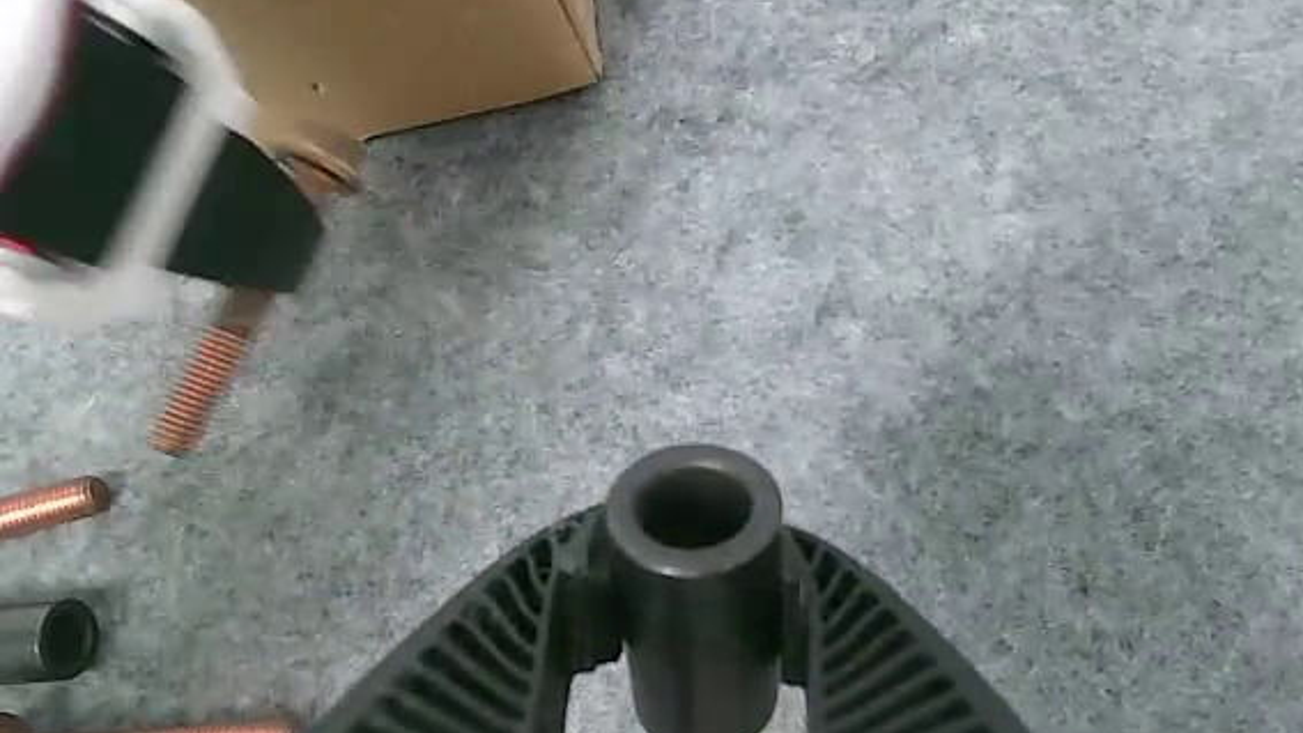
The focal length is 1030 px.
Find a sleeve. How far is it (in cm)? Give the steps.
Pixel: (40, 635)
Edge pixels: (45, 602), (52, 682)
Apparent size = √((52 − 45)² + (682 − 602)²) = 80 px
Real size ≈ 1.7 cm
Distance = focal length × real size / apparent size = 1030 × 1.7 / 80 = 21.9 cm
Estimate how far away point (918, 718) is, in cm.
9.5
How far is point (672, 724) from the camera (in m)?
0.129
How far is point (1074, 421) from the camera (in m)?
0.225
